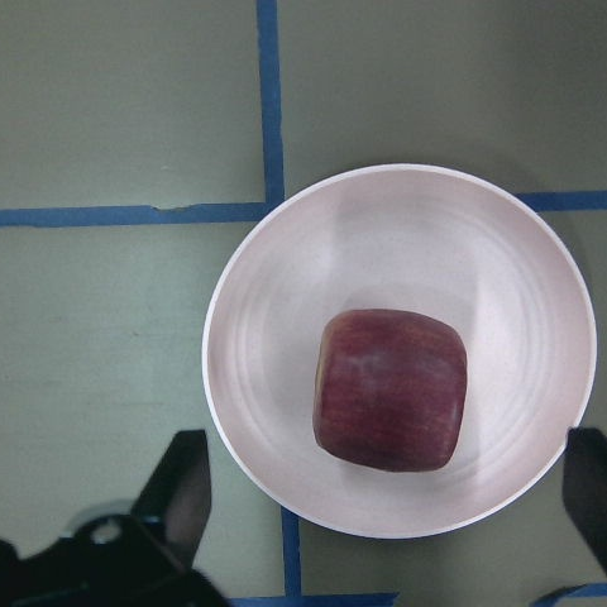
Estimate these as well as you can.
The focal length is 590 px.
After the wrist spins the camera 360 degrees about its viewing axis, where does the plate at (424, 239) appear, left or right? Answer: right
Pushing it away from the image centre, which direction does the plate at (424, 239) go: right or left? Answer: right
